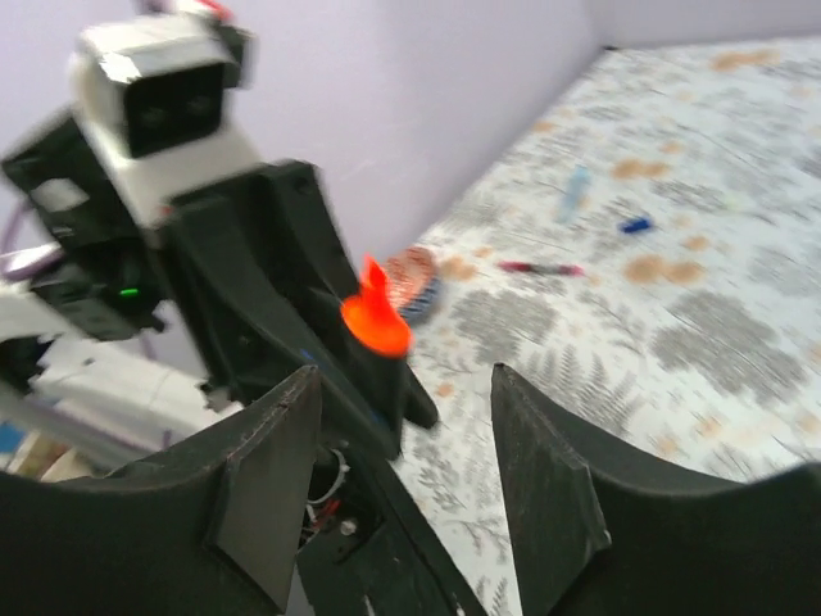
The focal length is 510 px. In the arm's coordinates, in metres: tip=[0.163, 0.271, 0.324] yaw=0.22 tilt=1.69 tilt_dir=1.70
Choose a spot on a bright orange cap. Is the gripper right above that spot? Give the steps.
Bright orange cap: at (372, 320)
Where the gripper would land: below the image
Error right in the image ~ -0.005 m
Error up in the image ~ 0.019 m
Image right, in the arm's axes = (cos(yaw), sin(yaw)) = (cos(0.22), sin(0.22)) = (0.976, 0.218)
Image up, in the arm's axes = (-sin(yaw), cos(yaw)) = (-0.218, 0.976)
Move = error right * image right + error up * image up = -0.005 * (0.976, 0.218) + 0.019 * (-0.218, 0.976) = (-0.009, 0.017) m
New position = tip + move = (0.163, 0.271) + (-0.009, 0.017) = (0.154, 0.288) m
Length of the move = sqrt((-0.009)**2 + 0.017**2) = 0.019 m
Lined up (within 0.02 m)? 0.019 < 0.02, so yes
